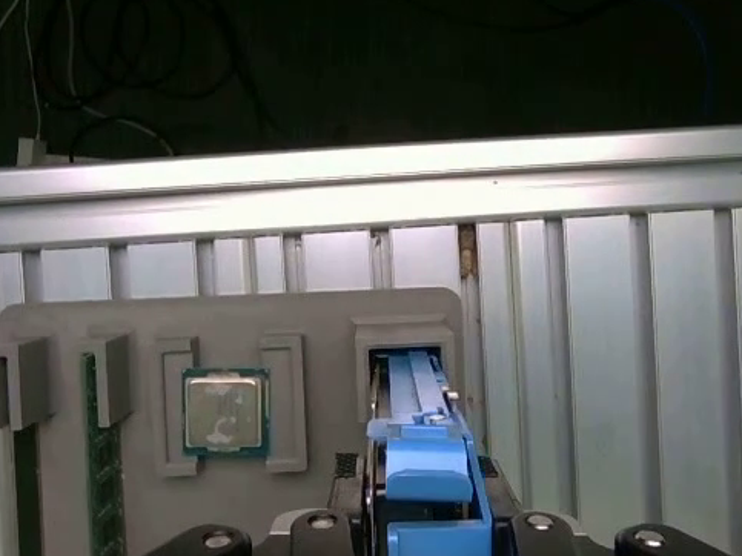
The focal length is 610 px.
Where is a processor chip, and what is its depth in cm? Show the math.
Location: (223, 413)
Opposite edges: (183, 413), (269, 413)
Span in pixels = 269 - 183 = 86 px
Real span ≈ 3.6 cm
Distance from the camera = focal length × real span / span in pixels = 610 × 3.6 / 86 = 25.5 cm
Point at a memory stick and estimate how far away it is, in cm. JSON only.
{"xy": [94, 486], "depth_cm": 24.3}
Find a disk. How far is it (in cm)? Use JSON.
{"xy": [415, 392], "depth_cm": 18.3}
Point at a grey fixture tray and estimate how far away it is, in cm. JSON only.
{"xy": [311, 317], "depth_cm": 26.8}
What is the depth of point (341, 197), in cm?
27.7
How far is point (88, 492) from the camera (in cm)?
24.1
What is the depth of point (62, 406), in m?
0.27
